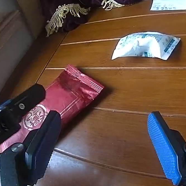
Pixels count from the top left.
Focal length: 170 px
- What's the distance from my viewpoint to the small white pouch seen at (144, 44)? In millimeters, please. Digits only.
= 202
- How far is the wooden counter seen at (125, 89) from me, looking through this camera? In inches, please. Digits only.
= 8.1
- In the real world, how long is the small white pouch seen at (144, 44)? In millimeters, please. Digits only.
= 83
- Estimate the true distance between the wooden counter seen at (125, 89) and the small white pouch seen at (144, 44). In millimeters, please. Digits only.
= 60
